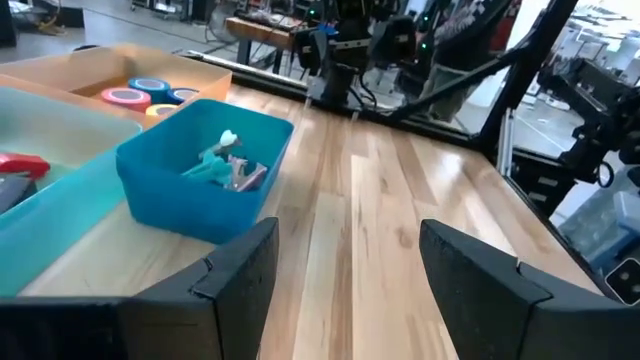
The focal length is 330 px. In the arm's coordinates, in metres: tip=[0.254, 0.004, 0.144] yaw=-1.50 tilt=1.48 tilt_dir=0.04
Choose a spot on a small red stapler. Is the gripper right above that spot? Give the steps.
Small red stapler: pixel (18, 164)
Spot straight below the gripper: below the image
Error right in the image ≈ -0.262 m
Error up in the image ≈ 0.177 m
Image right, in the arm's axes = (cos(yaw), sin(yaw)) = (cos(-1.50), sin(-1.50)) = (0.071, -0.997)
Image up, in the arm's axes = (-sin(yaw), cos(yaw)) = (0.997, 0.071)
Move = error right × image right + error up × image up = -0.262 × (0.071, -0.997) + 0.177 × (0.997, 0.071) = (0.158, 0.274) m
Goal = tip + move = (0.254, 0.004) + (0.158, 0.274) = (0.412, 0.278) m
Length of the move = √(0.158² + 0.274²) = 0.316 m
Lined up (within 0.02 m)? 0.316 ≥ 0.02, so no
